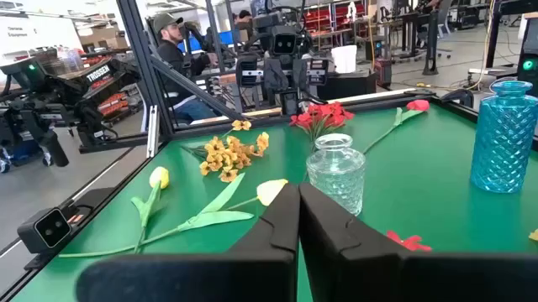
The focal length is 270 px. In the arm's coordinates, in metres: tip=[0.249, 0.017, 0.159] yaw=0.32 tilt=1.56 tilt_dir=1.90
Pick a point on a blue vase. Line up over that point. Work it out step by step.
Blue vase: at (508, 109)
Going straight down, the gripper lands: below the picture
Error right in the picture ≈ 0.251 m
Error up in the picture ≈ 0.200 m
Picture right, in the arm's axes = (cos(yaw), sin(yaw)) = (cos(0.32), sin(0.32)) = (0.949, 0.315)
Picture up, in the arm's axes = (-sin(yaw), cos(yaw)) = (-0.315, 0.949)
Move = error right * picture right + error up * picture up = 0.251 * (0.949, 0.315) + 0.200 * (-0.315, 0.949) = (0.175, 0.269) m
Goal = tip + move = (0.249, 0.017) + (0.175, 0.269) = (0.424, 0.286) m
Length of the move = sqrt(0.175^2 + 0.269^2) = 0.321 m
Lined up to begin with (within 0.02 m)? 0.321 >= 0.02, so no
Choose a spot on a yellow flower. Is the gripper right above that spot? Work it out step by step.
Yellow flower: at (229, 174)
Going straight down, the gripper lands: below the picture
Error right in the picture ≈ -0.109 m
Error up in the picture ≈ 0.351 m
Picture right, in the arm's axes = (cos(yaw), sin(yaw)) = (cos(0.32), sin(0.32)) = (0.949, 0.315)
Picture up, in the arm's axes = (-sin(yaw), cos(yaw)) = (-0.315, 0.949)
Move = error right * picture right + error up * picture up = -0.109 * (0.949, 0.315) + 0.351 * (-0.315, 0.949) = (-0.214, 0.299) m
Goal = tip + move = (0.249, 0.017) + (-0.214, 0.299) = (0.035, 0.316) m
Length of the move = sqrt((-0.214)^2 + 0.299^2) = 0.368 m
Lined up (within 0.02 m)? 0.368 >= 0.02, so no
